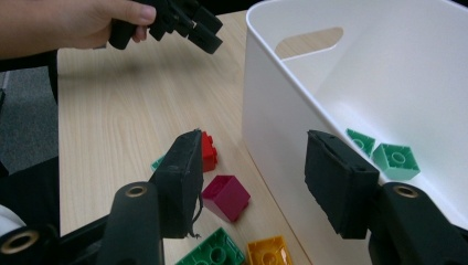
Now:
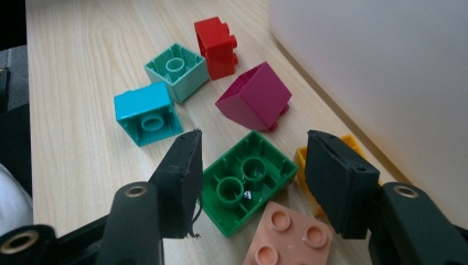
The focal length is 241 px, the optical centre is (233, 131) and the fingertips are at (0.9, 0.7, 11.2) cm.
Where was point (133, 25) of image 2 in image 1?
[142, 116]
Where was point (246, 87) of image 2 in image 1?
[221, 193]
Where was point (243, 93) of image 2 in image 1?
[218, 197]
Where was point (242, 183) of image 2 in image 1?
out of view
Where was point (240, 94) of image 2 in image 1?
[215, 200]
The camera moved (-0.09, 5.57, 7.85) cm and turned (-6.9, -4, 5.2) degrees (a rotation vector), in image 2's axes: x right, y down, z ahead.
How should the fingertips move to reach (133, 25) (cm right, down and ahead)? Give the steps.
Match in image 1: (142, 116)
Lens distortion: small
Without the rotation = (142, 116) rotated by (6.9, 4, -5.2) degrees = (157, 95)
Parallax in y = 95 - 25 = 70 px
Pixels from centre = 95 - 131 = -36 px
Depth = (focal length * move down - pixels from centre * move ahead) / parallax = (241 * 5.57 - (-36) * 7.85) / 70 = (1342.37 - (-282.6)) / 70 = 1624.97 / 70 = 23.2 cm
Right of the camera ≈ -9.7 cm
Down from the camera ≈ -10.3 cm
Offset = (right, down, depth) - fingertips = (-9.7, -10.3, 23.2) - (0.9, 0.7, 11.2) = (-10.6, -11.0, 12.0) cm
Would closing now pinch that exact spot? no
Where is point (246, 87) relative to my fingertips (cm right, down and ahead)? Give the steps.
Match in image 1: (221, 193)
Lens distortion: small
Without the rotation = (221, 193) rotated by (6.9, 4, -5.2) degrees = (242, 163)
Parallax in y = 163 - 87 = 76 px
Pixels from centre = 163 - 131 = 32 px
Depth = (focal length * move down - pixels from centre * move ahead) / parallax = (241 * 5.57 - 32 * 7.85) / 76 = (1342.37 - 251.2) / 76 = 1091.17 / 76 = 14.4 cm
Right of the camera = (x - centre x) * depth / focal length = (246 - 233) * 14.4 / 241 = 0.8 cm
Down from the camera = (y - centre y) * depth / focal length = (87 - 131) * 14.4 / 241 = -2.6 cm
Offset = (right, down, depth) - fingertips = (0.8, -2.6, 14.4) - (0.9, 0.7, 11.2) = (-0.1, -3.3, 3.2) cm
Would closing now pinch that exact spot? no
